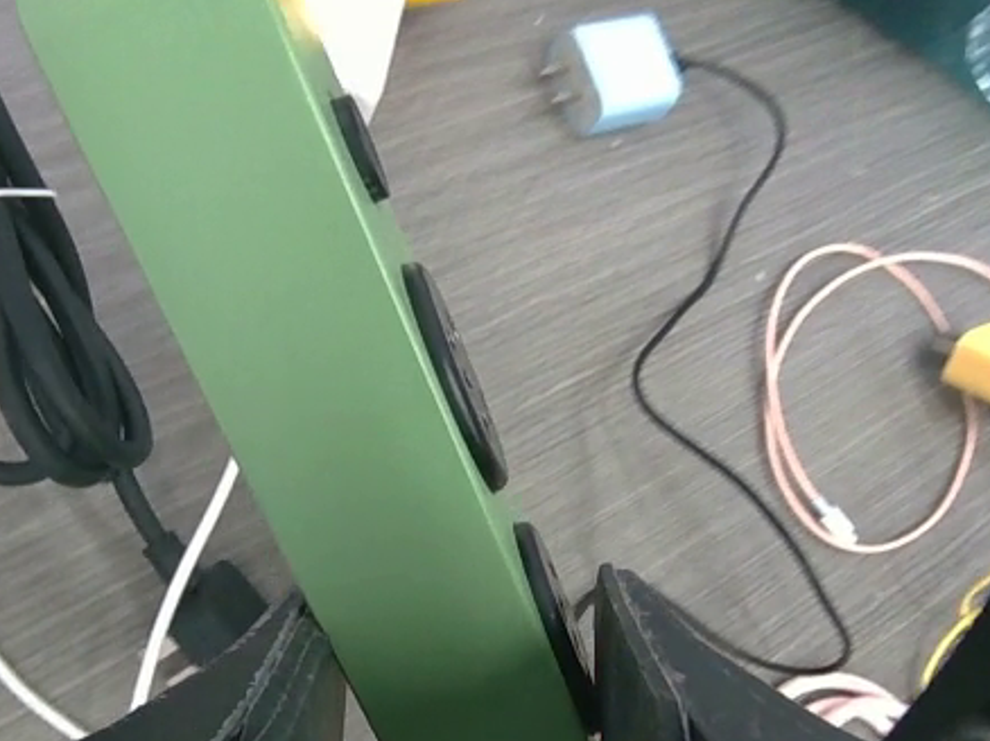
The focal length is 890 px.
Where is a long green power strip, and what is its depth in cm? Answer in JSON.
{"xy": [186, 68], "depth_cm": 9.6}
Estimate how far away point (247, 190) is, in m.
0.100
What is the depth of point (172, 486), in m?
0.300
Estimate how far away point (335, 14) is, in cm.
29.3
